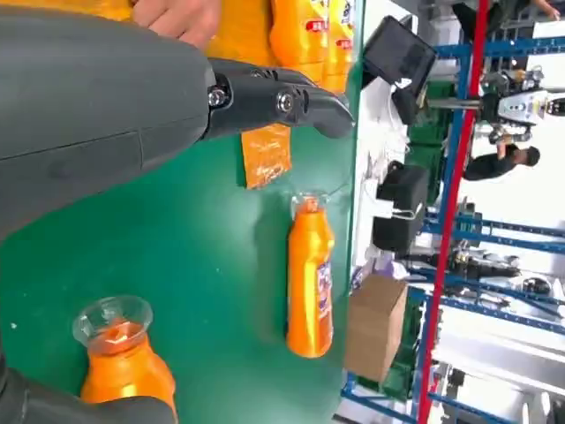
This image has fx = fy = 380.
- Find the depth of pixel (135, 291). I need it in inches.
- about 13.8 inches
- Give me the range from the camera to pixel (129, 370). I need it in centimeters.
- about 28.7 centimeters
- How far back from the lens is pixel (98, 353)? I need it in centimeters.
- about 27.9 centimeters
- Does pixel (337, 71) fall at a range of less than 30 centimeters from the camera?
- no
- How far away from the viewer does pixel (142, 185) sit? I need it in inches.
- about 13.4 inches
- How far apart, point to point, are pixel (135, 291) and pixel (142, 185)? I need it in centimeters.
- about 10.2 centimeters
